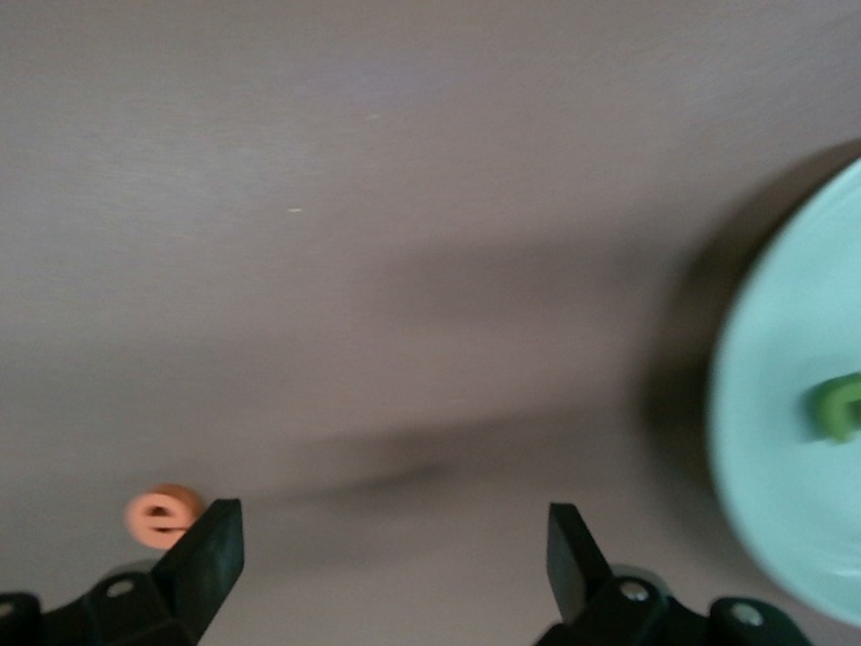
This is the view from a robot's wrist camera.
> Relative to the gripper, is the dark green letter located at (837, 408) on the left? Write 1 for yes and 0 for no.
0
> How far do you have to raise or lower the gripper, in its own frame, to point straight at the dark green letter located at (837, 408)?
Move 2.5 centimetres up.
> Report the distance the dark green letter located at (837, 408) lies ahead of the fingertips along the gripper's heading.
About 3.2 centimetres along the axis.
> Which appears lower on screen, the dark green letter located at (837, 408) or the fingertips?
The fingertips are lower in the picture.
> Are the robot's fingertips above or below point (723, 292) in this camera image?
The robot's fingertips appear below point (723, 292) in the camera image.
